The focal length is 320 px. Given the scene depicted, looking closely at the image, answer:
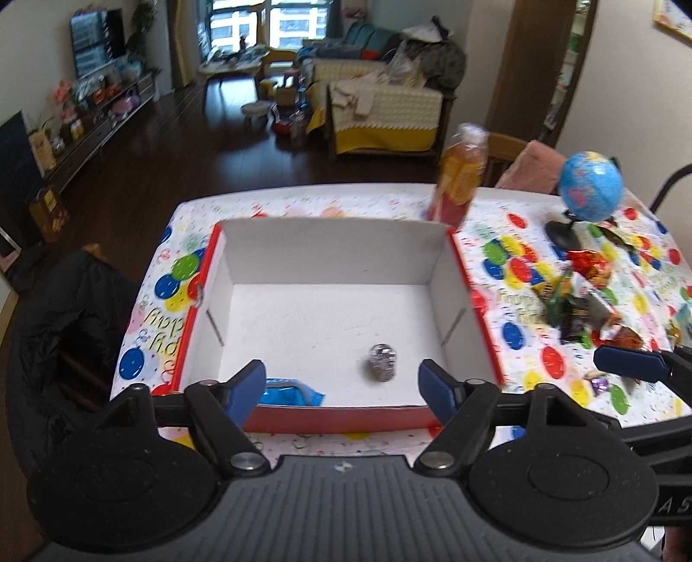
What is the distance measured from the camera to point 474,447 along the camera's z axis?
6.2 centimetres

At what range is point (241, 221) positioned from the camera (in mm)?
349

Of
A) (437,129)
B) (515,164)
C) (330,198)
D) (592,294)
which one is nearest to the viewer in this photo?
(592,294)

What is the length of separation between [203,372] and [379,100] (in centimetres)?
185.3

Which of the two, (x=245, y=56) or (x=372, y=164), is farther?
(x=245, y=56)

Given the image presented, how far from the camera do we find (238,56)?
2.679m

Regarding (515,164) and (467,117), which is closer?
(515,164)

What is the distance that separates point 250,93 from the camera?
309.5 cm

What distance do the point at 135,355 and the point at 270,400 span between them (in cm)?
20.1

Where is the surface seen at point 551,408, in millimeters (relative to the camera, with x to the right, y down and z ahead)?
(61, 35, 76)

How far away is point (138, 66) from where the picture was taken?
8.280 ft

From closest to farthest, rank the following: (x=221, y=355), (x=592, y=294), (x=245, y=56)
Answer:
(x=221, y=355) < (x=592, y=294) < (x=245, y=56)

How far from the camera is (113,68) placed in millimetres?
2248

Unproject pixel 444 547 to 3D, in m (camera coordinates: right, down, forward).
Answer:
(0.016, 0.040, 0.036)

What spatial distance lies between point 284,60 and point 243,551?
15.075 ft

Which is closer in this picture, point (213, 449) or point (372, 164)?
point (213, 449)

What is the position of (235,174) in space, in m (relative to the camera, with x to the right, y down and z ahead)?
(-0.694, -0.736, 1.935)

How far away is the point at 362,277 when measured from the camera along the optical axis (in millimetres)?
426

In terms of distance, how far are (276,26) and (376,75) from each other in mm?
2893

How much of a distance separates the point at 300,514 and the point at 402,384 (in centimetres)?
32.0

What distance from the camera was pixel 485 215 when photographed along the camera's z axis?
574mm

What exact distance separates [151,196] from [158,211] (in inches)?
8.26

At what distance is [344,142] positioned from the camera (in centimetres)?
186.9
